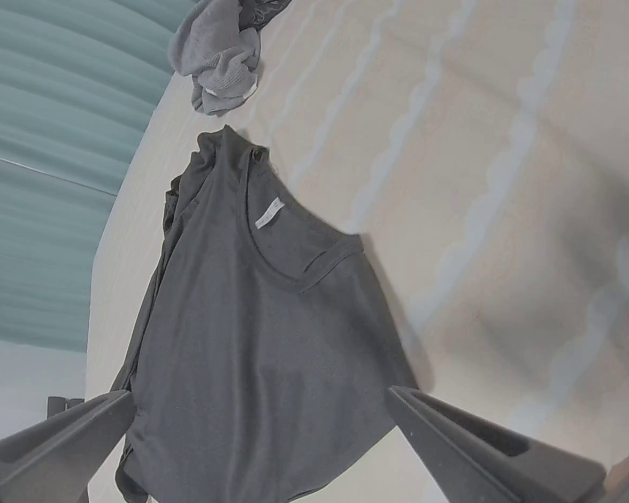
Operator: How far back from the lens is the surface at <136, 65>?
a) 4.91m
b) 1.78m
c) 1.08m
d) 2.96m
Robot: c
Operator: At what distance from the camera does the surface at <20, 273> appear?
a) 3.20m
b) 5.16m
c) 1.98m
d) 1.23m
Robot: d
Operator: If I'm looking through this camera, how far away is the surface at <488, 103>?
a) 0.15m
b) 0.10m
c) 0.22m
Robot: a
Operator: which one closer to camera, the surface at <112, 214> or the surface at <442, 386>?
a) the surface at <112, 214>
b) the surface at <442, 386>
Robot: b
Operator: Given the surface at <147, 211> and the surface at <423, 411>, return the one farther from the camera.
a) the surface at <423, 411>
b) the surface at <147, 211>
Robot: b
